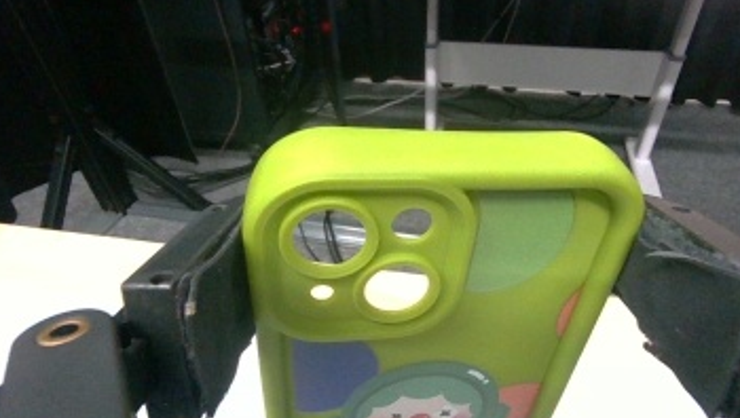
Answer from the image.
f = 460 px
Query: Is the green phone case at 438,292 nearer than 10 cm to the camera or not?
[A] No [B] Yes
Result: B
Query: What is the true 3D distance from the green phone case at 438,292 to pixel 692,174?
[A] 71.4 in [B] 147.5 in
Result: A
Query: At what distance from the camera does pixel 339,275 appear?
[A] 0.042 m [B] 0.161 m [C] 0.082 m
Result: C
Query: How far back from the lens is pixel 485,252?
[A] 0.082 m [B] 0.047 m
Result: A
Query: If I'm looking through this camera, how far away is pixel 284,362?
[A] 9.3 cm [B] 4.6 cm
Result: A
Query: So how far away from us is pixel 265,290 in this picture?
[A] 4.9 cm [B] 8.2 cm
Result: B
